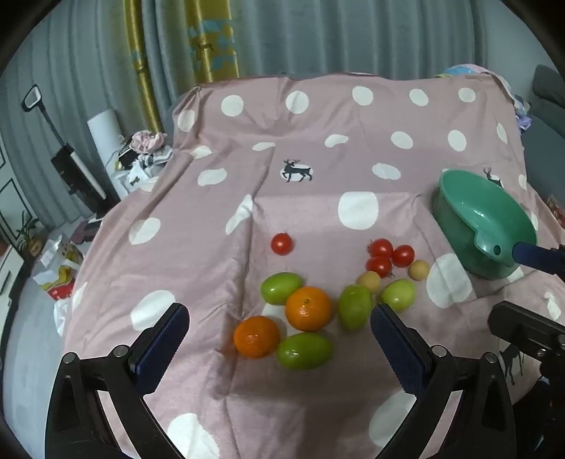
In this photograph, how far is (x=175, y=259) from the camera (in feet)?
0.974

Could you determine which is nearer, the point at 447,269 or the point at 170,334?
the point at 170,334

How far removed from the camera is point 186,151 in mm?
554

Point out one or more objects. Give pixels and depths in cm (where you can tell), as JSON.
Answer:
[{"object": "pink dotted cloth", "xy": [317, 141], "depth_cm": 55.3}, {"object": "green bowl", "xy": [484, 215]}]

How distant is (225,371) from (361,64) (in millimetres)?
1212

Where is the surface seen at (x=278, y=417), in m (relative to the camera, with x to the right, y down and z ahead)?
(-0.002, 0.147, 0.137)

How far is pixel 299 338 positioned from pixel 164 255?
0.245 metres

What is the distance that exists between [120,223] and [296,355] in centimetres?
40.1

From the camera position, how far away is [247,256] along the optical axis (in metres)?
0.267

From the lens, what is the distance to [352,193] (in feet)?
1.055

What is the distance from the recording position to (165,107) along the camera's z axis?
2.557ft

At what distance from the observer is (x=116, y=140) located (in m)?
0.779

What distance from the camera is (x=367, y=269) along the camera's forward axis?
246 mm

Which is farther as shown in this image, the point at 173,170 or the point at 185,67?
the point at 185,67

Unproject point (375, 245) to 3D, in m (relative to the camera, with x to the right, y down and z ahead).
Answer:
(0.120, 0.006, 0.257)

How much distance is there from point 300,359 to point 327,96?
640mm

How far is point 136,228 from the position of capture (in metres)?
0.343

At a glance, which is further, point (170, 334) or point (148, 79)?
point (148, 79)
